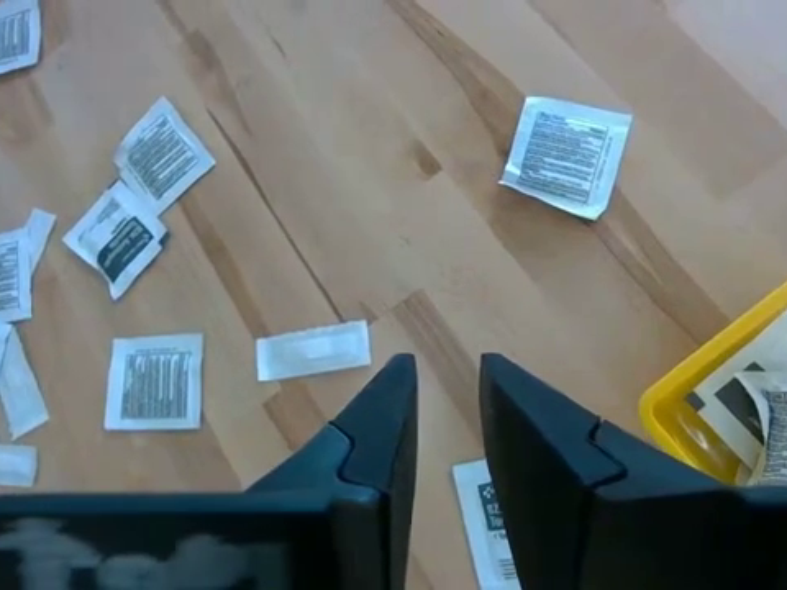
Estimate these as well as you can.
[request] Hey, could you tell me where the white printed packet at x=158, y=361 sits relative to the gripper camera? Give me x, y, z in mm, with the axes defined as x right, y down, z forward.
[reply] (-136, 38, 289)
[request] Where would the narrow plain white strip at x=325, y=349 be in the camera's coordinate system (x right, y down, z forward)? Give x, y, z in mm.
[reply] (-42, 29, 268)
